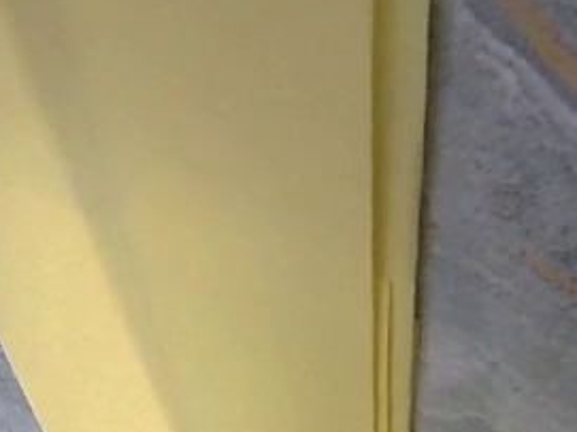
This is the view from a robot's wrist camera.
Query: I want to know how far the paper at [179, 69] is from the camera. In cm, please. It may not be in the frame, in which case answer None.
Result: 8.4 centimetres
